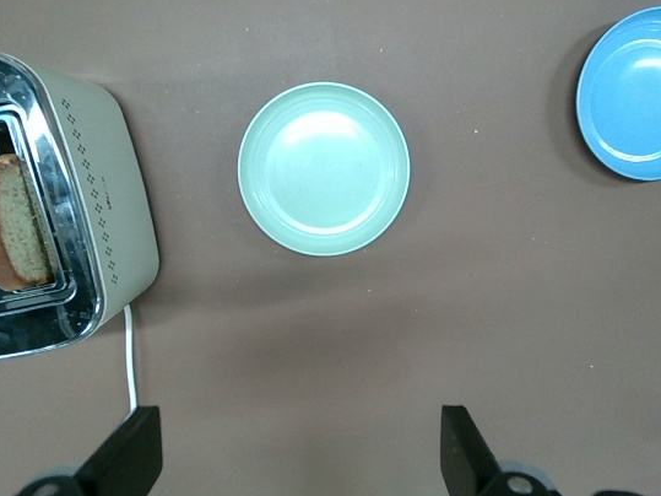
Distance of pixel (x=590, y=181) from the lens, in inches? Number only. 23.0
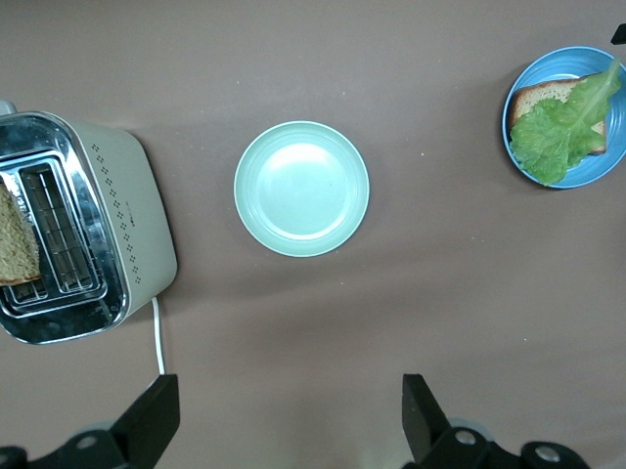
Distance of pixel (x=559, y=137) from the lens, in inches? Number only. 20.8
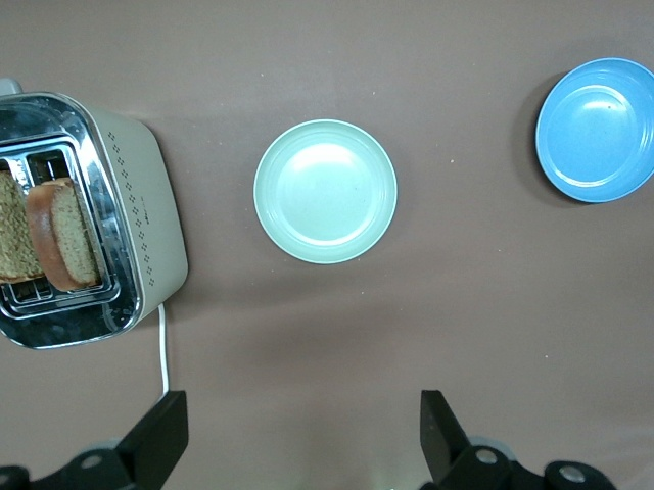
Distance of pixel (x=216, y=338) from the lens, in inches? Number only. 23.6
